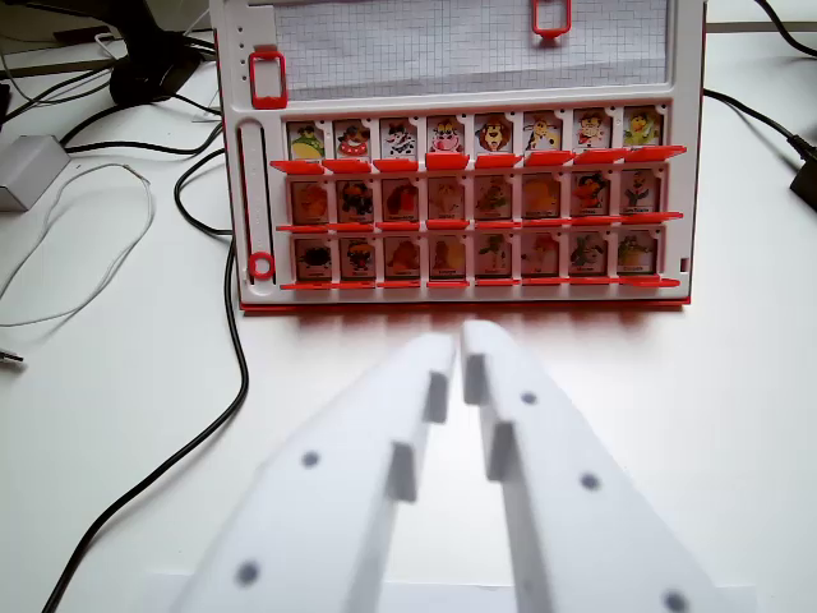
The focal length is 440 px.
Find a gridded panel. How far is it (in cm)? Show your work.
Pixel: (466, 45)
Edge pixels: (284, 52), (665, 34)
Size in the image = sqrt((665 - 284)^2 + (52 - 34)^2) = 381 px
True size ≈ 23.9 cm
Depth = focal length * true size / size in the image = 440 * 23.9 / 381 = 27.6 cm
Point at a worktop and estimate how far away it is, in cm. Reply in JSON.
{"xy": [715, 383], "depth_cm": 26.6}
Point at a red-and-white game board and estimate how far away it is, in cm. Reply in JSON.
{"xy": [460, 153], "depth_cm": 26.6}
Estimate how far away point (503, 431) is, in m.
0.07
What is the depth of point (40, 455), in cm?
26.1
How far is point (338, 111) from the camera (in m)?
0.29
